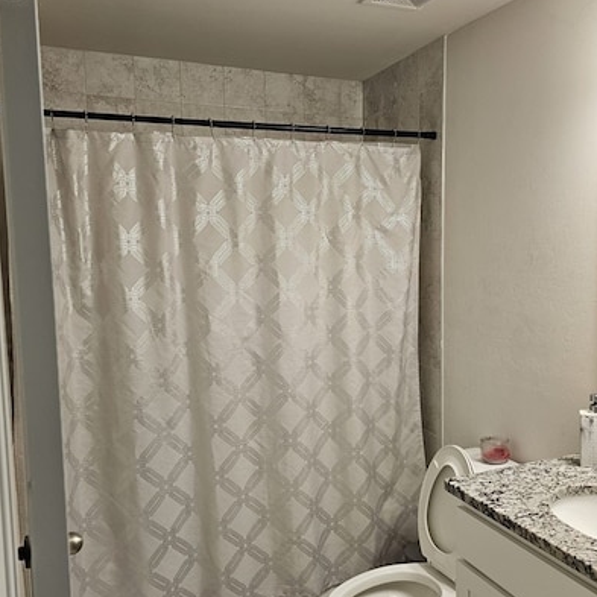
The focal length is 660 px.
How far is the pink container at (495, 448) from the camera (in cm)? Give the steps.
Endpoints: (479, 450), (510, 450)
True size ≈ 10.8 cm
Size in pixels = 510 - 479 = 31 px
Distance = focal length * true size / size in pixels = 660 * 10.8 / 31 = 229.9 cm
